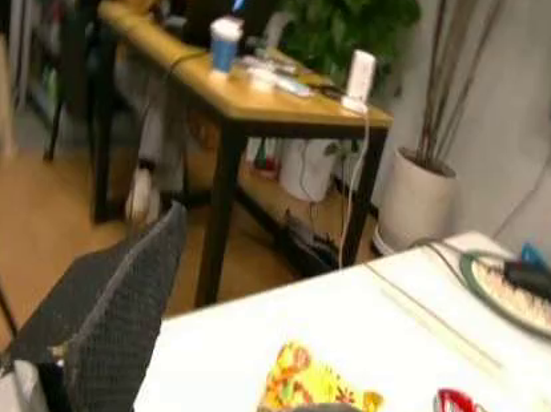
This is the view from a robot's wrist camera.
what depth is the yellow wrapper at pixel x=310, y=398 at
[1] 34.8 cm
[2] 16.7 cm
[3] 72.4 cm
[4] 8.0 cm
1
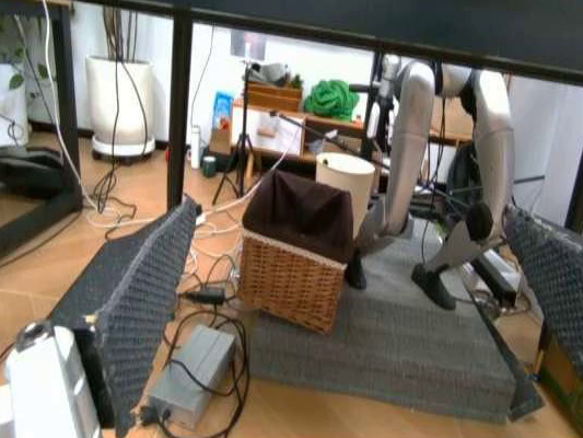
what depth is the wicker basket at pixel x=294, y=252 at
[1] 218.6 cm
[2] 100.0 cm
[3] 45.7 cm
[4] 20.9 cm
2
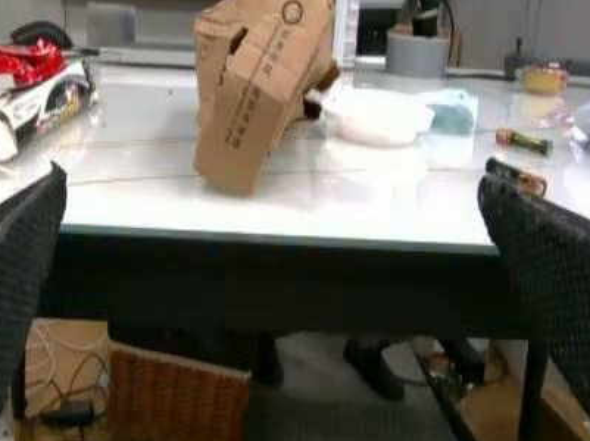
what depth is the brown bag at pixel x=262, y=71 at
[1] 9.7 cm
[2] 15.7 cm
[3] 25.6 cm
3
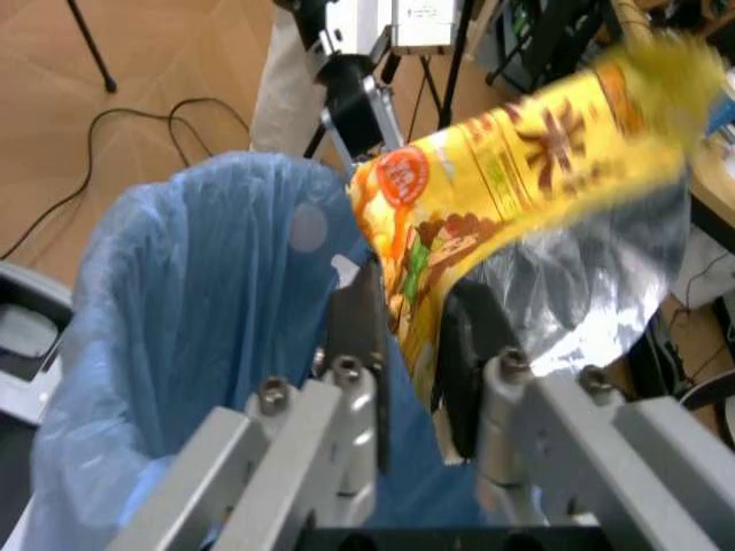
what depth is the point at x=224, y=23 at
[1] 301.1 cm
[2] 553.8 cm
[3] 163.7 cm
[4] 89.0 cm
3
